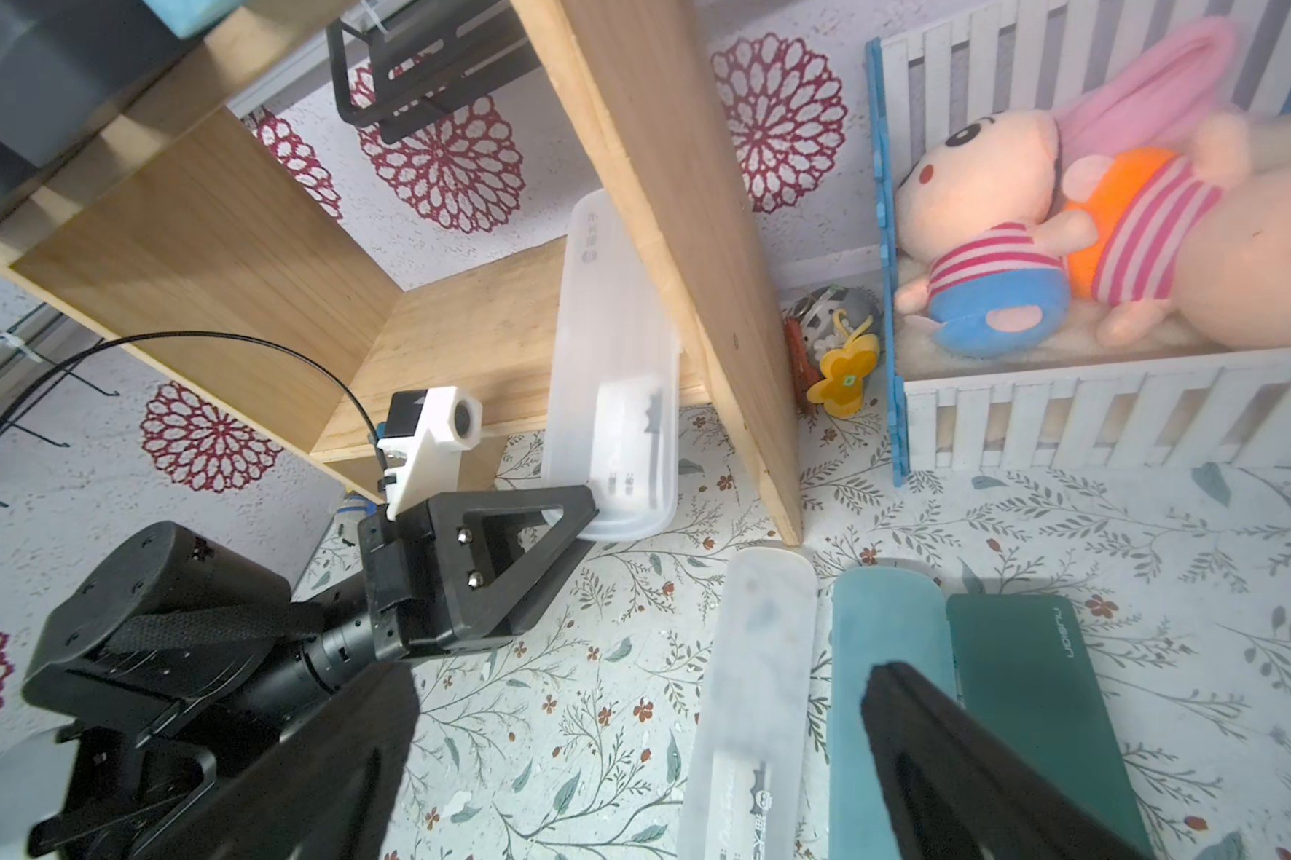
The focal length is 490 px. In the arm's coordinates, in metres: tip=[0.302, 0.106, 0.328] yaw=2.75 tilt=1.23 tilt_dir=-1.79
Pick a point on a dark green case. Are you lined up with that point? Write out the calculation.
Dark green case: at (1026, 679)
Where the gripper would land, going straight down: (850, 824)
Error right in the image ≈ 0.121 m
Error up in the image ≈ 0.062 m
Image right, in the arm's axes = (cos(yaw), sin(yaw)) = (cos(2.75), sin(2.75)) = (-0.924, 0.382)
Image up, in the arm's axes = (-sin(yaw), cos(yaw)) = (-0.382, -0.924)
Move = error right × image right + error up × image up = 0.121 × (-0.924, 0.382) + 0.062 × (-0.382, -0.924) = (-0.135, -0.011) m
New position = tip + move = (0.302, 0.106) + (-0.135, -0.011) = (0.167, 0.095) m
Distance to move = √((-0.135)² + (-0.011)²) = 0.135 m
Lined up (within 0.02 m)? 0.135 ≥ 0.02, so no
